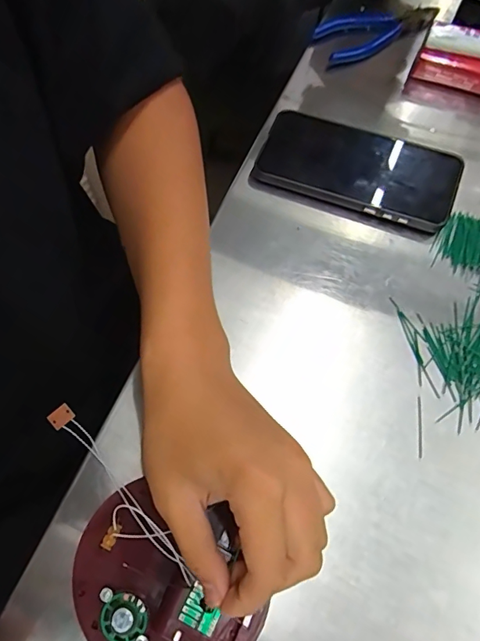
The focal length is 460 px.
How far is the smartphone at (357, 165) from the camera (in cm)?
39.0
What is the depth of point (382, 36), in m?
0.44
